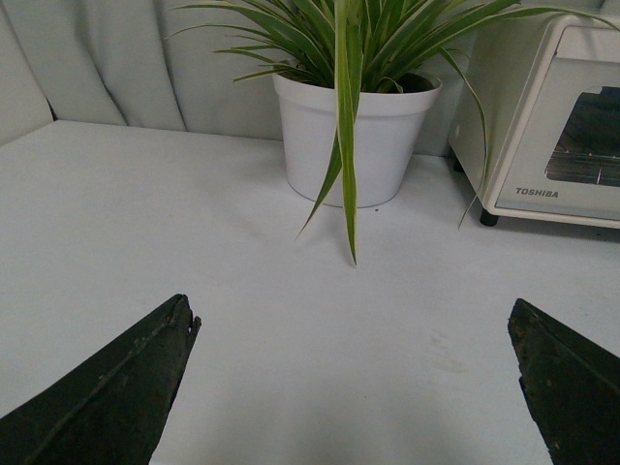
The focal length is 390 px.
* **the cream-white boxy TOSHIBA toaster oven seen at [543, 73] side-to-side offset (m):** 0.178 to the right
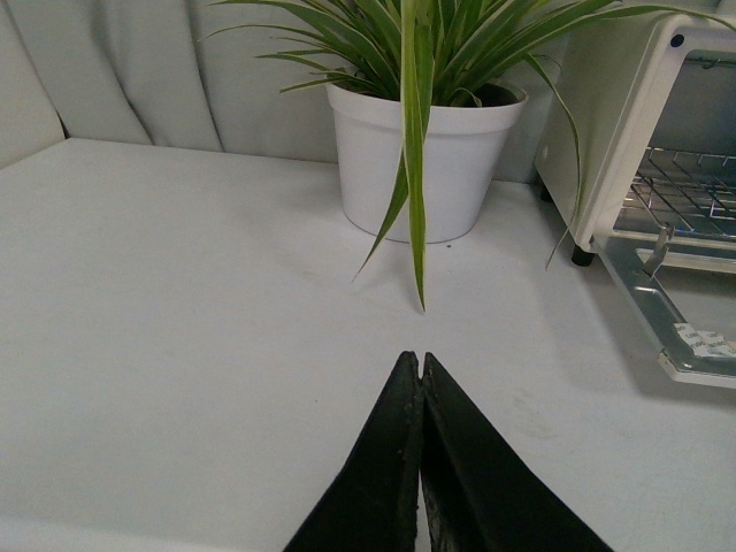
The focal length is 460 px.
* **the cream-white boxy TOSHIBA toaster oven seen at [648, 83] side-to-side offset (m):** 0.180 to the right
